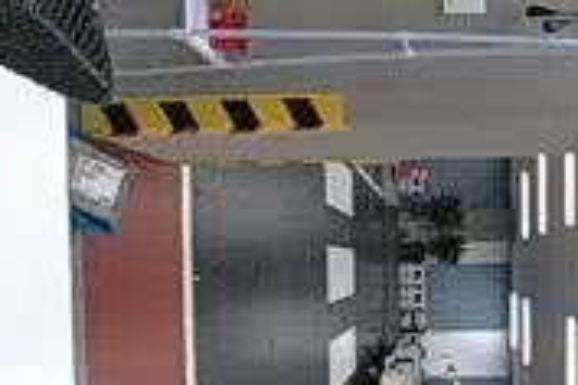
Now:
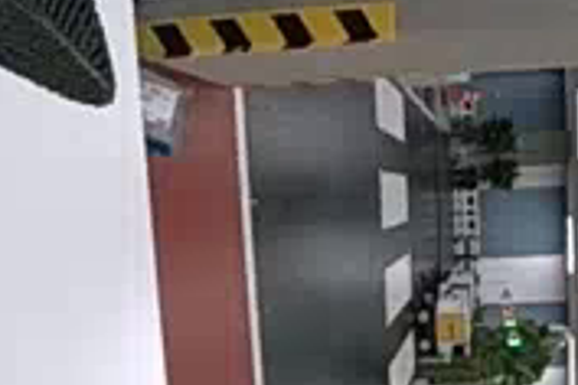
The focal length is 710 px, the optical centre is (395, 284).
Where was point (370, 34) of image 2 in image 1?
[317, 122]
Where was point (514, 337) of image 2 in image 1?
out of view
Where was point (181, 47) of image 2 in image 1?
[128, 126]
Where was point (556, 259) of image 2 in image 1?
[501, 334]
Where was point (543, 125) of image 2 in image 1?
[489, 203]
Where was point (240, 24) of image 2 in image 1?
[188, 107]
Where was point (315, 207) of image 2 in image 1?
[259, 281]
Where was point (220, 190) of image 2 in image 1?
[162, 265]
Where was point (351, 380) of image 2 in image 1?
out of view
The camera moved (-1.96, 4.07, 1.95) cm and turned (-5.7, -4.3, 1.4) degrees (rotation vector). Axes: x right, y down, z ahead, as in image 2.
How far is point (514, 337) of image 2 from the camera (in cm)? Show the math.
Same point in image 1: out of view, so can't triangulate
Depth ≈ 959.9 cm
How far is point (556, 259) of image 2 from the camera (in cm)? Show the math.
Same point in image 1: (501, 334)
Lens distortion: small
Corrected for the turn = (501, 334) rotated by (5.7, 4.3, -1.4) degrees = (556, 260)
Shift in y = 260 − 259 = 1 px, too small to triangulate
Depth ≈ 1123.4 cm
